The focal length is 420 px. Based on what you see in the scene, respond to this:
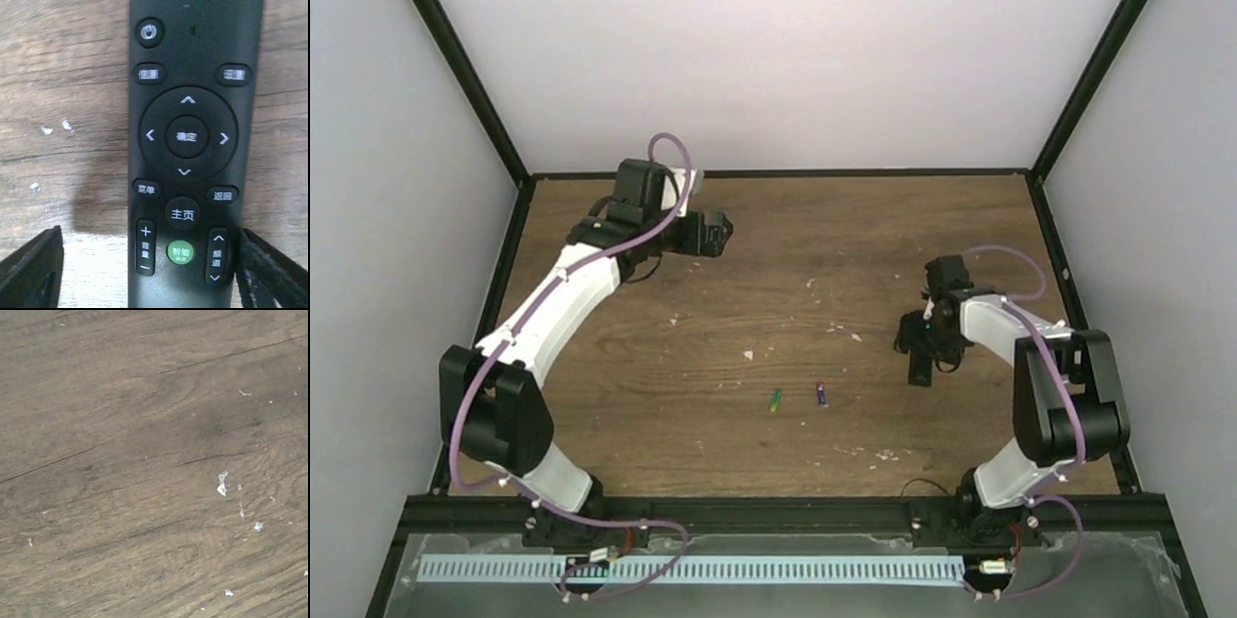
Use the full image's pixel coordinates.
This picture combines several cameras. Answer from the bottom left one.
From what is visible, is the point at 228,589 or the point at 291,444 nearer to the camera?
the point at 228,589

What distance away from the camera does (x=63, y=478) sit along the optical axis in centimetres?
32.5

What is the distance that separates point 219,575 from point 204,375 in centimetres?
18.3

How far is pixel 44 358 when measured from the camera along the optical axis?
13.91 inches

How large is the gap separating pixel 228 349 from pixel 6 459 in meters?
0.245

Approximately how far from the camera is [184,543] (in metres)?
0.342

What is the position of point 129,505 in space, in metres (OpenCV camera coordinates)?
(-0.021, 0.033, 0.336)

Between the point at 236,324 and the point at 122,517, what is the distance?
0.244 metres

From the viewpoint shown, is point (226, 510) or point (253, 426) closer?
point (226, 510)

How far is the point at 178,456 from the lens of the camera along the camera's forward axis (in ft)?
1.200

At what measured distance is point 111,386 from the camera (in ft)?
1.203

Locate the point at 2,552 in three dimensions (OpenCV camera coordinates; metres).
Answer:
(-0.108, 0.063, 0.293)

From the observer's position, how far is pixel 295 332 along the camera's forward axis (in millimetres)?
464

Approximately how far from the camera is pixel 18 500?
30.8cm

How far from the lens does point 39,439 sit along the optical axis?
328mm

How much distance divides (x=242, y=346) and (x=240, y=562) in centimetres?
21.5

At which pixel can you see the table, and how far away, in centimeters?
(84, 392), 35.5 centimeters

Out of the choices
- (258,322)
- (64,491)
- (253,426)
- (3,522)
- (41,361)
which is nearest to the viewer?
(3,522)
